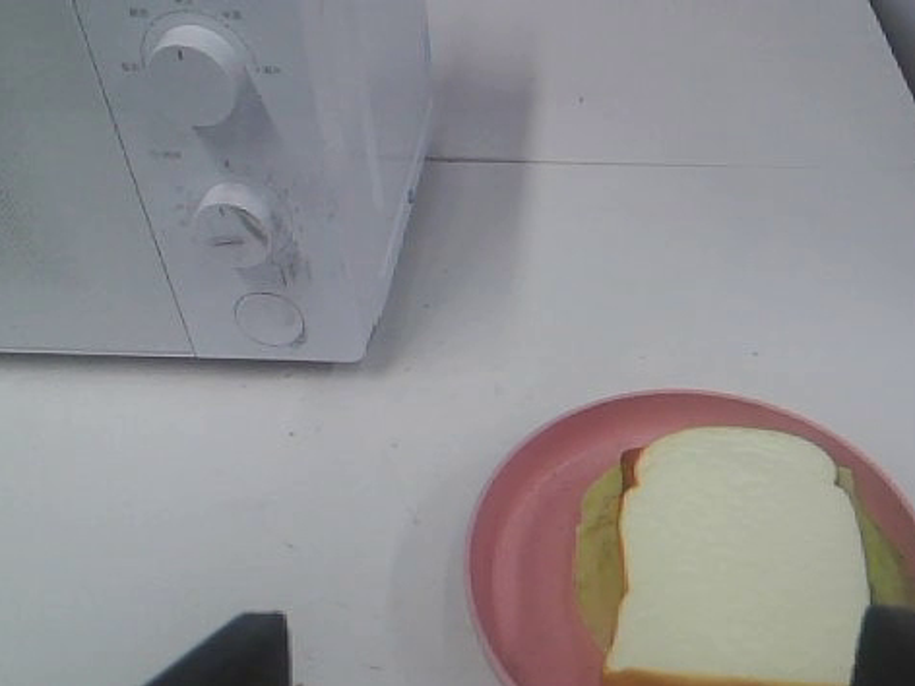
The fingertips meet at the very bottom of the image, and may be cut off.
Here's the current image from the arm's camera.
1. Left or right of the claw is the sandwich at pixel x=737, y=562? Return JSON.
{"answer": "right"}
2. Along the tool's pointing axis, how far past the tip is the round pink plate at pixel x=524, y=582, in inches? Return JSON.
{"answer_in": 11.4}
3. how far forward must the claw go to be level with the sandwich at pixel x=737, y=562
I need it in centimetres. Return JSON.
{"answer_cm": 25.3}
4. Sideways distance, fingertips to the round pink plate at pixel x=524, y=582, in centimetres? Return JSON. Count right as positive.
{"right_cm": -1.6}
